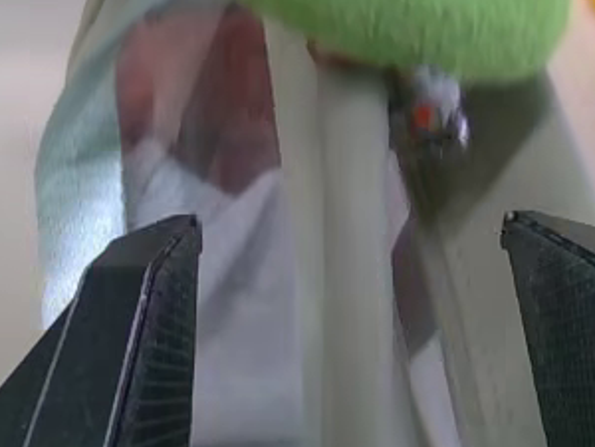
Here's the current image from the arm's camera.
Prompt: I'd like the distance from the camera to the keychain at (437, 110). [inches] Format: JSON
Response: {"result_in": 4.8}

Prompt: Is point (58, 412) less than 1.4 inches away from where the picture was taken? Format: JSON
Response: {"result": false}

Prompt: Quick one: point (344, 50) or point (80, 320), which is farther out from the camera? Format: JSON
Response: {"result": "point (344, 50)"}

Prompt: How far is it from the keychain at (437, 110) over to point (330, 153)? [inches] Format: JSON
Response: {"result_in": 0.9}

